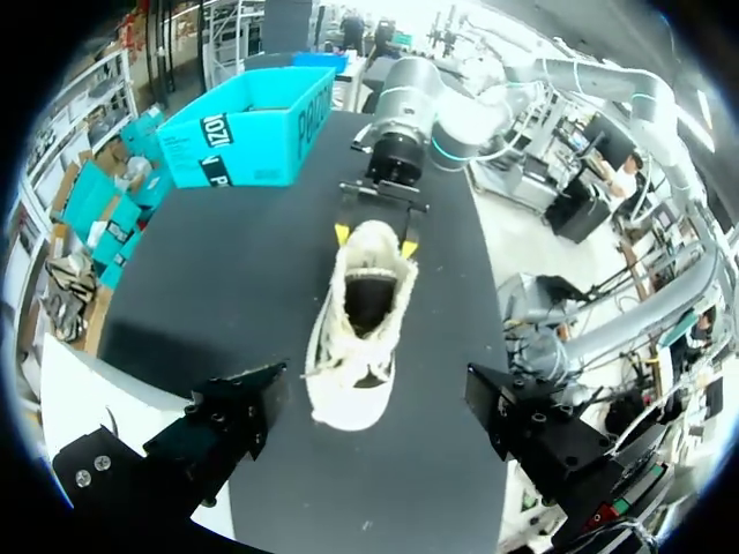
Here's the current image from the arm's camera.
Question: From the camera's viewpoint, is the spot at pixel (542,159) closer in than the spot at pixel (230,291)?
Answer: no

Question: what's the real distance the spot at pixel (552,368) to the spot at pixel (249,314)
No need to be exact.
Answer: 1102mm

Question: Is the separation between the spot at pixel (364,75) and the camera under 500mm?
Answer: no

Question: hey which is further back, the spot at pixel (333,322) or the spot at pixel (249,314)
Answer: the spot at pixel (249,314)

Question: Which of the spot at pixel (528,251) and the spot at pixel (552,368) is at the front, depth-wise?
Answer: the spot at pixel (552,368)

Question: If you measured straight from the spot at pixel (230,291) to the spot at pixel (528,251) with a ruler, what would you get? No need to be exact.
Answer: 1892mm

